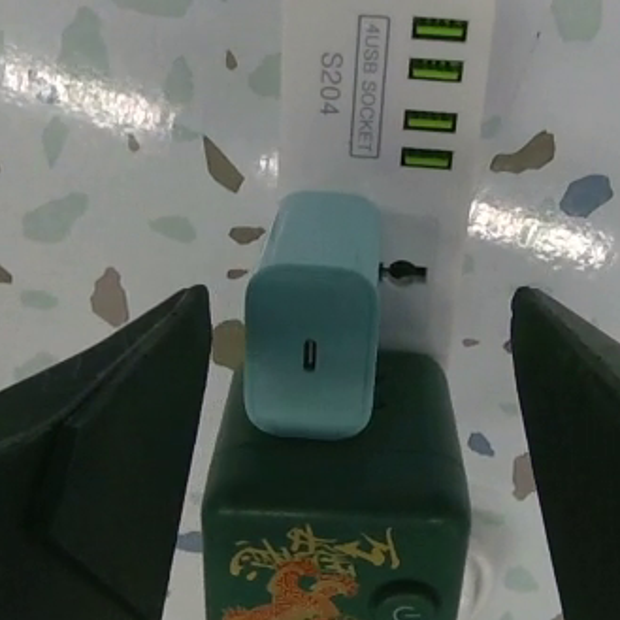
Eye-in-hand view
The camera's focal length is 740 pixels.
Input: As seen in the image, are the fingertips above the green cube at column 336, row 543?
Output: Yes.
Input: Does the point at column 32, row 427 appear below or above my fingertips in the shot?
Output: The point at column 32, row 427 appears below the fingertips in the shot.
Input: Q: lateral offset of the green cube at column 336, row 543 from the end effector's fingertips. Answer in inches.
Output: I'd say 0.2 inches left.
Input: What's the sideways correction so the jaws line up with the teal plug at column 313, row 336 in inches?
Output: From here, 0.4 inches left.
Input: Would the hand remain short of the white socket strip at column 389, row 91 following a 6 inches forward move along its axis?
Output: No.
